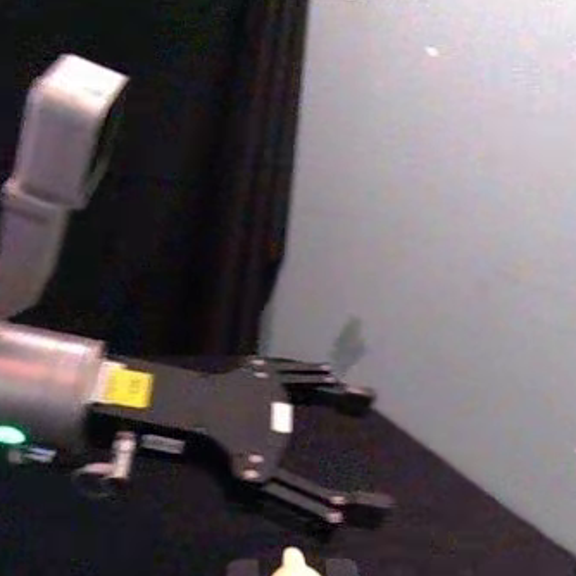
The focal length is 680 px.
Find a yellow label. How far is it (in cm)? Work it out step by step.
Pixel: (128, 387)
Endpoints: (106, 384), (150, 391)
Span in the image = √((150 - 106)² + (391 - 384)²) = 45 px
True span ≈ 2.2 cm
Distance = focal length · true span / span in the image = 680 · 2.2 / 45 = 33.2 cm
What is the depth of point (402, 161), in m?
0.71
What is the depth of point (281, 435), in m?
0.33
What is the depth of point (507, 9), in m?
0.58
